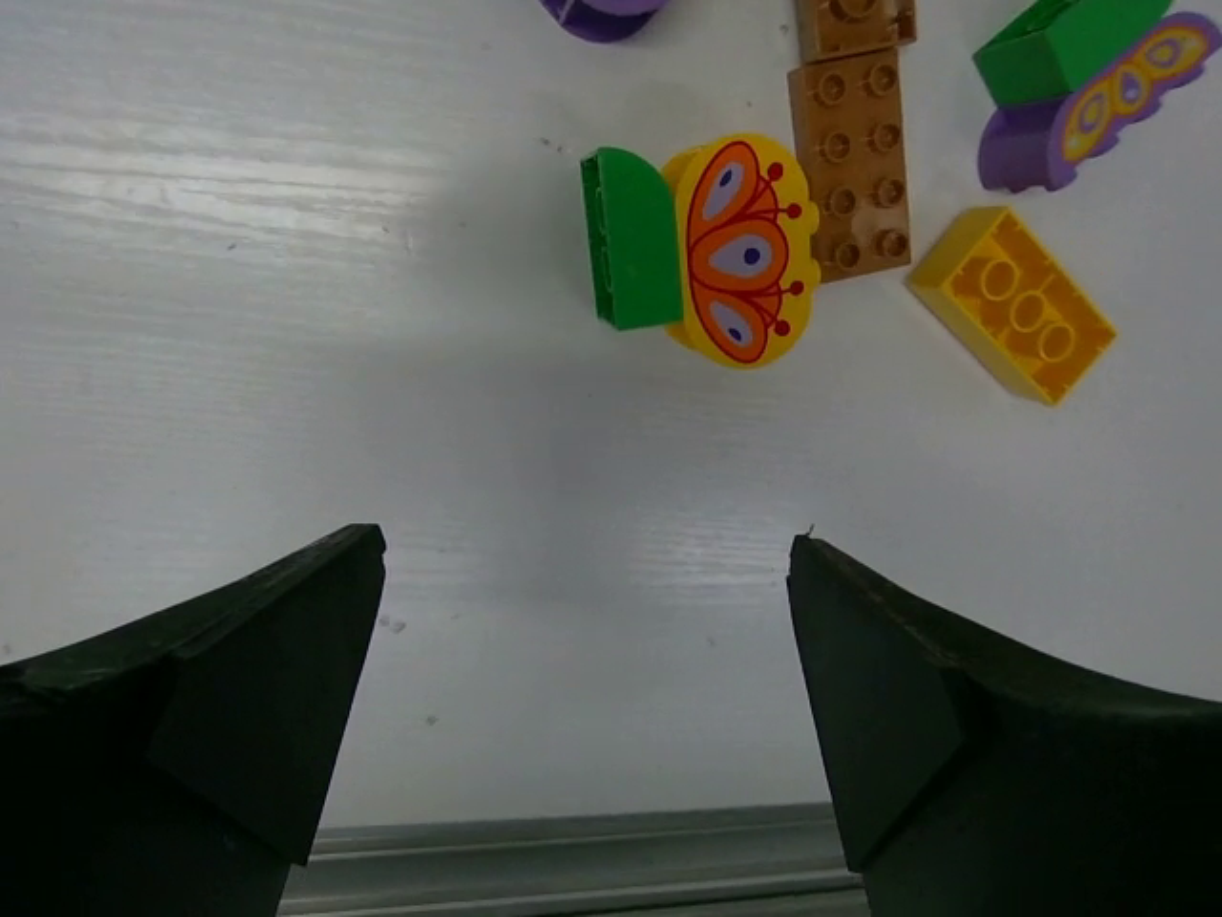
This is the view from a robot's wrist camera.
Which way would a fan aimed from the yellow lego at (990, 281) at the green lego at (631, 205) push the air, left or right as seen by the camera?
Left.
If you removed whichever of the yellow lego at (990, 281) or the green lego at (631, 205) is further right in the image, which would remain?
The green lego.
